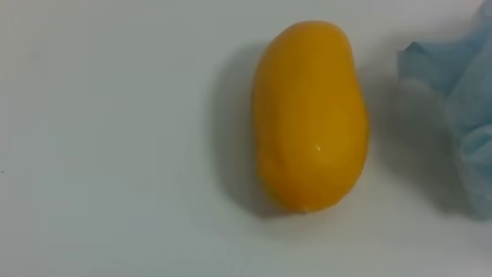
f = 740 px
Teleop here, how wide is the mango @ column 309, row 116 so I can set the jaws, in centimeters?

4.8

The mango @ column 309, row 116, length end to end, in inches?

3.3

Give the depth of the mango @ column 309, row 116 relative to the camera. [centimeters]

29.5

